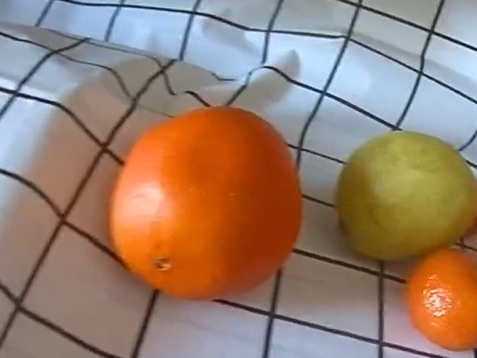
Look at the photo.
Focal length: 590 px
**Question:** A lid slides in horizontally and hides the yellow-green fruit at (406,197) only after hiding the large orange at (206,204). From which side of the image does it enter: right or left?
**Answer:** left

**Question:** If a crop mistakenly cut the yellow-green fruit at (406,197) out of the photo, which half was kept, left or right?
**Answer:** left

